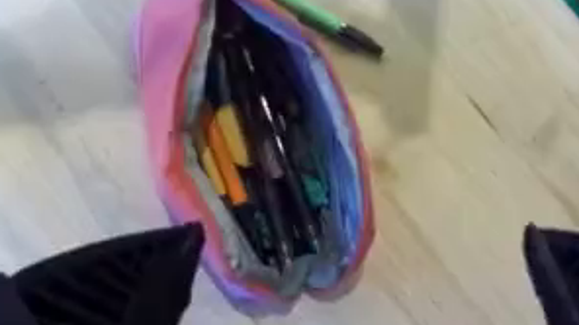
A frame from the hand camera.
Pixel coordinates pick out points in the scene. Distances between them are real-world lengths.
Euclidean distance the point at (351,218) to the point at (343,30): 0.164 m
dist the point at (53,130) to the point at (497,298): 0.300 m
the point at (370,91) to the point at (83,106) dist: 0.187 m
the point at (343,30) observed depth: 0.495 m
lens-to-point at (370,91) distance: 0.490 m
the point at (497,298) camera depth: 0.450 m
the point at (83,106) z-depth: 0.467 m
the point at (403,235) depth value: 0.458 m
